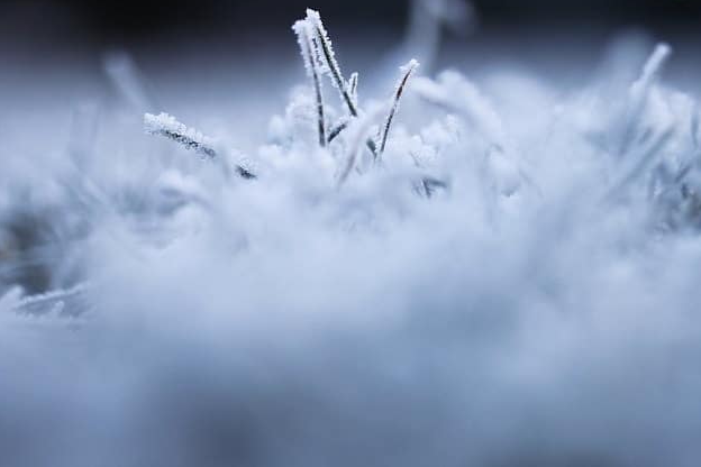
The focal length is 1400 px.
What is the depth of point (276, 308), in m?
0.188
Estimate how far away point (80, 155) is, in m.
0.291
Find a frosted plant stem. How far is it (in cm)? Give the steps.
Location: (336, 69)
Edge pixels: (309, 8), (374, 154)
Span in the image = sqrt((374 - 309)^2 + (154 - 8)^2) = 160 px
Physical span: about 2.7 cm
Depth = focal length * physical span / span in the image = 1400 * 2.7 / 160 = 23.6 cm
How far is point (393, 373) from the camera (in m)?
0.180
